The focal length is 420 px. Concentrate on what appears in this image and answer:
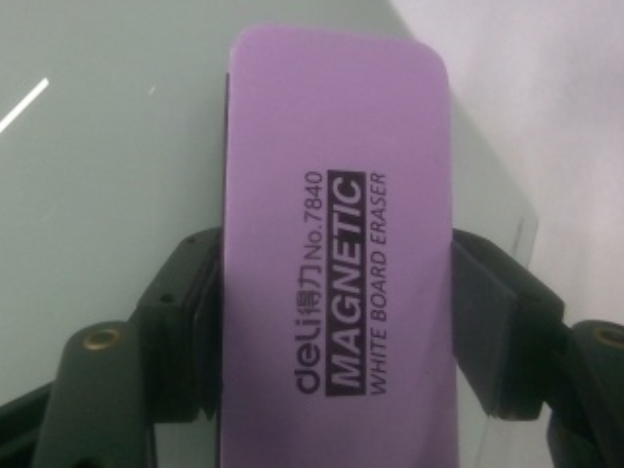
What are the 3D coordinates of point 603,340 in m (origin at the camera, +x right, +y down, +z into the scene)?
(0.042, 0.016, 0.063)

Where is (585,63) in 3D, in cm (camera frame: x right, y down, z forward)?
(17.8, -11.1, 28.2)

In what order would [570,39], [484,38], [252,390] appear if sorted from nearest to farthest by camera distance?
[252,390], [570,39], [484,38]

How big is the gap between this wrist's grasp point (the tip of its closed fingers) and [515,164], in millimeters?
187

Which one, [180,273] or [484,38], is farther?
[484,38]

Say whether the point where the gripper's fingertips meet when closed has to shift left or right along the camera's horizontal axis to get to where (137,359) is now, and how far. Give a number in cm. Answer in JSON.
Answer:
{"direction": "left", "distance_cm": 2.9}

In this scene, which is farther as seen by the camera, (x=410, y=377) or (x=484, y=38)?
(x=484, y=38)

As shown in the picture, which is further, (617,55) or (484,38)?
(484,38)

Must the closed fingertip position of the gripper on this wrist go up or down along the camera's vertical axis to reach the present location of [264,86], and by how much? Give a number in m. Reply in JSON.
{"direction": "up", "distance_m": 0.034}

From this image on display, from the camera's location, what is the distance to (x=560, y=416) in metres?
0.064

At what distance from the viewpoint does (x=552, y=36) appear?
0.310 metres

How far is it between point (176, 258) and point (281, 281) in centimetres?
2.2

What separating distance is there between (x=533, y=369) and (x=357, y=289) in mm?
31

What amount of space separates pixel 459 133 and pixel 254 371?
0.255 m

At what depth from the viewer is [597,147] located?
0.786 ft

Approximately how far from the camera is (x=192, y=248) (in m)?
0.085

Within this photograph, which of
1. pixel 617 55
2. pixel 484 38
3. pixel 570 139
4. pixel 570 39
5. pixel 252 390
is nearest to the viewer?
pixel 252 390

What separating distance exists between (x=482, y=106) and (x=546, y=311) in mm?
261

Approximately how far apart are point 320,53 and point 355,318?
0.051 metres

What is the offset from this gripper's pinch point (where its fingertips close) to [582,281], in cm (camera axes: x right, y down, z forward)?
(11.9, 1.5, 8.6)

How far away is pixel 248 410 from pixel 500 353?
4.3 centimetres

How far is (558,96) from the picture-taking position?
273 millimetres

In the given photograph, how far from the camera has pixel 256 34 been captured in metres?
0.081

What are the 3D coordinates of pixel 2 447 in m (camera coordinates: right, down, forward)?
(-0.044, 0.031, 0.058)

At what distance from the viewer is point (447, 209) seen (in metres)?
0.085

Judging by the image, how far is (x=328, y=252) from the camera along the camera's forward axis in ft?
0.259

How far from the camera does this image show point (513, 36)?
1.076 feet
